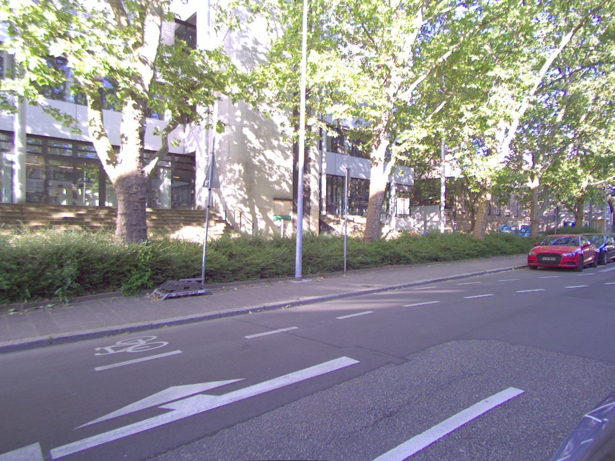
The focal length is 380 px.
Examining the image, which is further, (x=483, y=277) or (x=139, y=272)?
(x=483, y=277)

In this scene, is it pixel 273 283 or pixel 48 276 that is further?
pixel 273 283

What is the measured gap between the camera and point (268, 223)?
2000 centimetres

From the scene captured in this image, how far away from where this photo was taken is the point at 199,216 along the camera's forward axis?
17.5 meters

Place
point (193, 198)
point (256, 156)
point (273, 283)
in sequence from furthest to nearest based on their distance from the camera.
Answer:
1. point (193, 198)
2. point (256, 156)
3. point (273, 283)

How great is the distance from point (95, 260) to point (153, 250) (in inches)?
49.1

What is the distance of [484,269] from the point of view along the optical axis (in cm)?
1454

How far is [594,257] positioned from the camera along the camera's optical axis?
16288 millimetres

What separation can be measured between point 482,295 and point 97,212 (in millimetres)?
13847

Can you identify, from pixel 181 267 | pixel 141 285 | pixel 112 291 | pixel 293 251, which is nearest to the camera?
pixel 112 291

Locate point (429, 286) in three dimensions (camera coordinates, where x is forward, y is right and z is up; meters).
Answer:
(10.57, 3.33, -1.47)

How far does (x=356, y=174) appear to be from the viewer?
3206cm

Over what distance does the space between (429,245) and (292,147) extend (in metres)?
9.09

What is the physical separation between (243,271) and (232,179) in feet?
32.7

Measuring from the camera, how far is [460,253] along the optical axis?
17.2 metres

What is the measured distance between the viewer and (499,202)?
5094 centimetres

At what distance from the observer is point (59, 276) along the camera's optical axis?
6.80 meters

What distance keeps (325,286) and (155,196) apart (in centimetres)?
1483

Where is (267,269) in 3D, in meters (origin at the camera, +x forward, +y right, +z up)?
(10.17, -1.08, -1.02)

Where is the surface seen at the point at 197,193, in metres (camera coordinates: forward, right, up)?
(20.42, -5.98, 1.93)

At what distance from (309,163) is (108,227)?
1451 centimetres

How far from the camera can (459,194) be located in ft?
163

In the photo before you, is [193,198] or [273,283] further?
[193,198]
